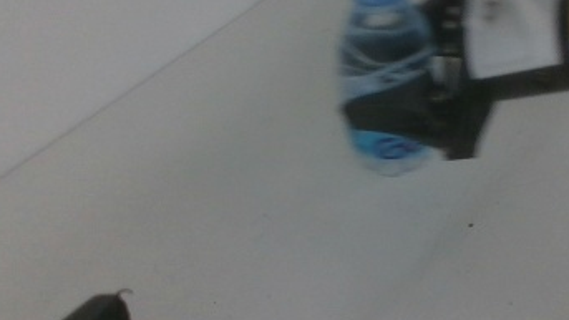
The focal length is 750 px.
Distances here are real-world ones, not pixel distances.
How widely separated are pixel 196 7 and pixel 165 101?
0.10 meters

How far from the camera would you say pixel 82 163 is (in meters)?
0.67

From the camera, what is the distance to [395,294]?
507 mm

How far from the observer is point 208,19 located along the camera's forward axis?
0.74m

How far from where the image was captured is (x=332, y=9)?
746mm

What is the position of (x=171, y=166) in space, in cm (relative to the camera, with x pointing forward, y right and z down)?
(64.2, -9.4, 0.5)

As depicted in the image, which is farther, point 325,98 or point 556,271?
point 325,98

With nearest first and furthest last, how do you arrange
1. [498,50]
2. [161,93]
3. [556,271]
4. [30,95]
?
[498,50] < [556,271] < [30,95] < [161,93]

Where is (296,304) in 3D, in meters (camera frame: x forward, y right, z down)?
(0.518, 0.008, 0.099)

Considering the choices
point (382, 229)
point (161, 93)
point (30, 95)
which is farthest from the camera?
point (161, 93)

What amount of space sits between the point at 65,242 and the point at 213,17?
0.27 m

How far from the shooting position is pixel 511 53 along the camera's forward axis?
1.313 ft

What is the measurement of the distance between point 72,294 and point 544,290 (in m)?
0.34

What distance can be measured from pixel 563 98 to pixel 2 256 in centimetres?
46.2

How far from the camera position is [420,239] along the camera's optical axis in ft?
1.75

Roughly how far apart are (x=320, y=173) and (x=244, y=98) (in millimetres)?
123

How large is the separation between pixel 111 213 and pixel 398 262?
24.0 centimetres

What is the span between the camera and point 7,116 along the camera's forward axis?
0.64 meters

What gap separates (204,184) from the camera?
2.035ft

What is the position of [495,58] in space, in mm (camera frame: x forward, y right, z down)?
(405, 115, -56)

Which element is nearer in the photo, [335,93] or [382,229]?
[382,229]

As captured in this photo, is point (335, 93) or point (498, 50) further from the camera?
point (335, 93)

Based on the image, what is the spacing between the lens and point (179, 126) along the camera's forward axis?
0.67m
